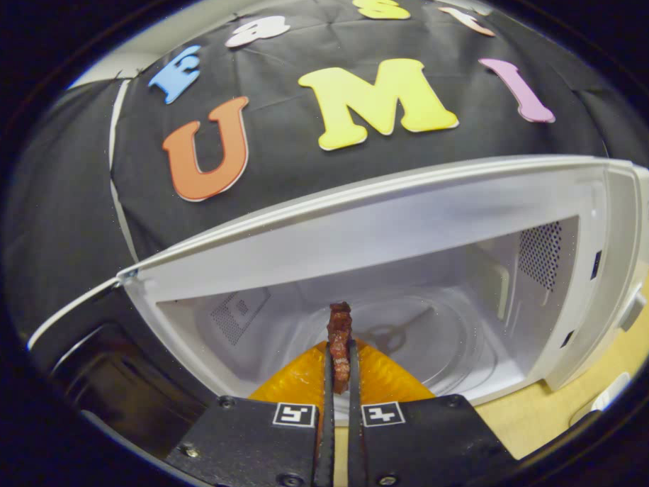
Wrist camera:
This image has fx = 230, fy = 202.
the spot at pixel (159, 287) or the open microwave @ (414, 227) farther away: spot at pixel (159, 287)
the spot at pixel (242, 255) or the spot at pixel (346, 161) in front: spot at pixel (242, 255)
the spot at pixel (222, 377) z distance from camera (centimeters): 14.5
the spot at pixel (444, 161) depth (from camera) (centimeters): 42.9
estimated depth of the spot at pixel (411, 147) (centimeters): 43.7
